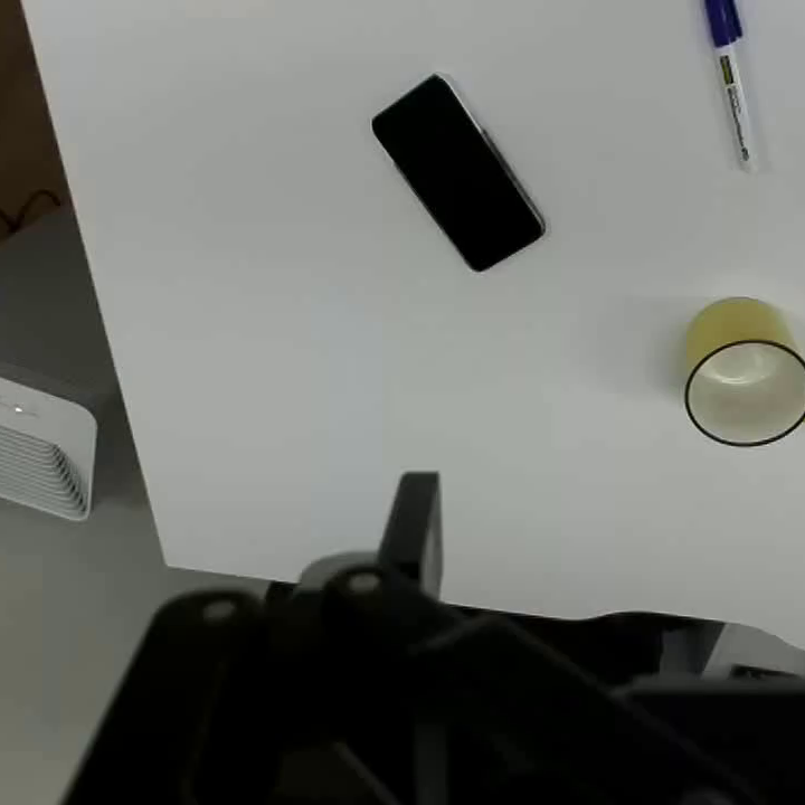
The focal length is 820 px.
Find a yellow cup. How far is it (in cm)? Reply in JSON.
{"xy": [754, 395], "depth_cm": 68.7}
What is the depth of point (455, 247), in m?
0.674
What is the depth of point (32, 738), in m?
1.016
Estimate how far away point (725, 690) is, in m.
0.097
